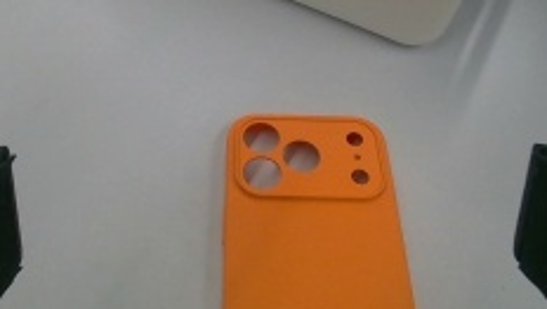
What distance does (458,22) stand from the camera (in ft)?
1.019

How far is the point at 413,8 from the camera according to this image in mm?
267

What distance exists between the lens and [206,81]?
271 millimetres

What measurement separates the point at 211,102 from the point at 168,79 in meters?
0.028

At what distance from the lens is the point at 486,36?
0.306 meters

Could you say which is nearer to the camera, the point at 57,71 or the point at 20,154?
the point at 20,154

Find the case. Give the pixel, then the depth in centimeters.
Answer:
(319,263), 21.6 centimeters

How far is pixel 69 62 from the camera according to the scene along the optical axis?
0.885 feet

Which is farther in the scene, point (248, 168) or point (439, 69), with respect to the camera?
point (439, 69)

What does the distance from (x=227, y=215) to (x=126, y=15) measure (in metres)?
0.145

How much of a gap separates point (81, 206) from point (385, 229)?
13.5 centimetres

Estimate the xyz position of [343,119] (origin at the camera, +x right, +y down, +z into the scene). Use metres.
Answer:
(0.033, -0.017, 0.253)

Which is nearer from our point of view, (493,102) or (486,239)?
(486,239)

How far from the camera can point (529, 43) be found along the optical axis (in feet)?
1.004

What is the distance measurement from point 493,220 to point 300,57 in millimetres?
125

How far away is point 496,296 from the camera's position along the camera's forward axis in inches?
8.91

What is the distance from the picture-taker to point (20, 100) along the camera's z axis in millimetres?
254

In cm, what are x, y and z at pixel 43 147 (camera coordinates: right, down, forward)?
(-11.3, -0.3, 24.0)
